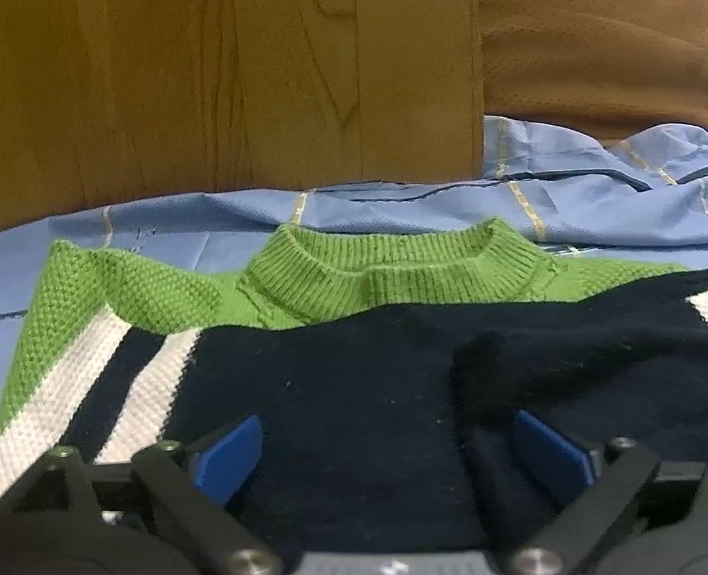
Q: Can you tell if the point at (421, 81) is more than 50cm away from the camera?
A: No
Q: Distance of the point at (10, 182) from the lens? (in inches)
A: 12.5in
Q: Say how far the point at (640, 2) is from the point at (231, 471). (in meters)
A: 0.457m
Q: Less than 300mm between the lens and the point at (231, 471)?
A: Yes
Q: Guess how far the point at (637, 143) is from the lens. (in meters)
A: 0.349m
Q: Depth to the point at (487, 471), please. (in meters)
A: 0.125m
